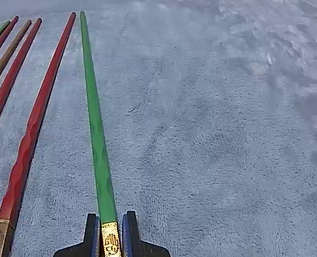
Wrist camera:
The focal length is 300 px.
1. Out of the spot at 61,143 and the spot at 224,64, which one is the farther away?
the spot at 224,64
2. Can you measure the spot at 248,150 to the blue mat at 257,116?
~2.7 cm
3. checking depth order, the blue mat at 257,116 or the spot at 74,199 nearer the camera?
the spot at 74,199
